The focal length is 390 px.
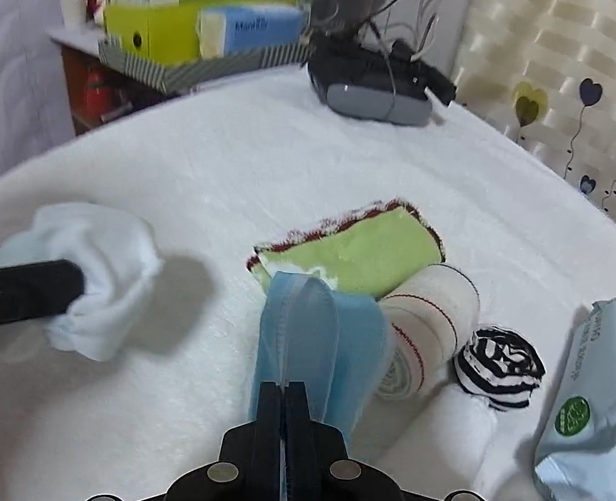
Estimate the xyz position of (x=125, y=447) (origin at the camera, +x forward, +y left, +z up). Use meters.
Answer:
(0.146, 0.083, -0.088)

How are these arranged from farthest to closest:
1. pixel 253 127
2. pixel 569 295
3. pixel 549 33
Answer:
pixel 549 33 > pixel 253 127 > pixel 569 295

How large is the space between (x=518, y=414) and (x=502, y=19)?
536 mm

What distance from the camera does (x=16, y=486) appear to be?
116mm

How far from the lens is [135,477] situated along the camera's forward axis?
0.137 meters

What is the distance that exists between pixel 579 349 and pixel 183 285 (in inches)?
10.29

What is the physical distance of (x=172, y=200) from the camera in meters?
0.266

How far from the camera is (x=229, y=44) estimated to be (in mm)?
440

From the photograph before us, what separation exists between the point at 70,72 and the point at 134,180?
86.9 centimetres

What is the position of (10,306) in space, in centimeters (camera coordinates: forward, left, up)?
(9.3, 9.2, -1.5)

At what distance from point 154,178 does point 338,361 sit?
0.723 feet

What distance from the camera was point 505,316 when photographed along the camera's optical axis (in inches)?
9.51

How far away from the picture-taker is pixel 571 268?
0.297m

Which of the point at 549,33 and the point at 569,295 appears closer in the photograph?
the point at 569,295

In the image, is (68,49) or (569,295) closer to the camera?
(569,295)

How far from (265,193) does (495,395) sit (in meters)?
0.207

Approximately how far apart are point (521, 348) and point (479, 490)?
8.3 cm

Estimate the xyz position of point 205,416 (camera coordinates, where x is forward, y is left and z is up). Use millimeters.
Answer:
(165, 48, -77)

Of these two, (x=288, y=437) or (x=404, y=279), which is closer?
(x=288, y=437)

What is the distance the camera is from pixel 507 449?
17.4cm

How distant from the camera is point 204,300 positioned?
0.693 ft

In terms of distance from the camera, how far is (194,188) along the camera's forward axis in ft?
0.914

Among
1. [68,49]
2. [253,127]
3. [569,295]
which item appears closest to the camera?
[569,295]
